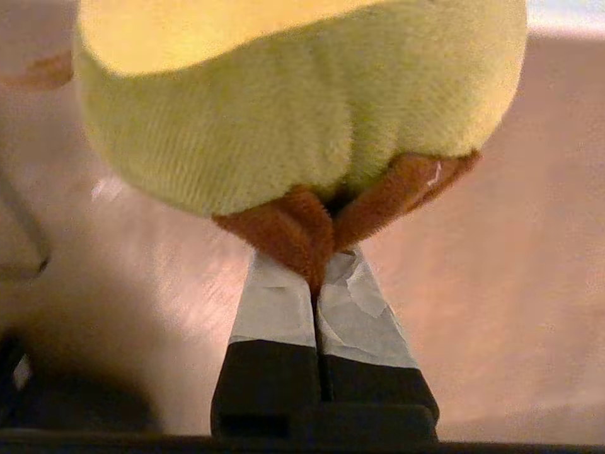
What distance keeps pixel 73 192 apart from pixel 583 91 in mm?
935

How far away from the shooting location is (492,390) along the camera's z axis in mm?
973

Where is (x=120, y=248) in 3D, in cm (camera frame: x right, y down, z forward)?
(-30.5, 3.6, 64.9)

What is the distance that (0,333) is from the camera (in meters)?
0.63

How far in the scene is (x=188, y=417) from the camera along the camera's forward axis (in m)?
0.77

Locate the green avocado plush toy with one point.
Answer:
(300,107)

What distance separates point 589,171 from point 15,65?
41.37 inches

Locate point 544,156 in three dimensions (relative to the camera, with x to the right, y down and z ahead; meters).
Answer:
(0.468, -0.138, 0.831)

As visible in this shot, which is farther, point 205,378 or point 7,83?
point 205,378

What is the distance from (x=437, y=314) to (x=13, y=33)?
0.89 m

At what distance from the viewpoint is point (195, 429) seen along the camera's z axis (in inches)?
30.69

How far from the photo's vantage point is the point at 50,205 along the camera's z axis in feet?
1.97

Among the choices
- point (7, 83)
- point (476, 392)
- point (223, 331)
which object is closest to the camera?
point (7, 83)

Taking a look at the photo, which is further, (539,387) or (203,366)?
(539,387)

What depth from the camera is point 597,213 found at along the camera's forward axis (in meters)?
0.91

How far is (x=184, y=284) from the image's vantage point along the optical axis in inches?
27.52

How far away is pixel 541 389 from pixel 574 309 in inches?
8.32

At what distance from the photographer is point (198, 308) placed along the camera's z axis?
0.72m
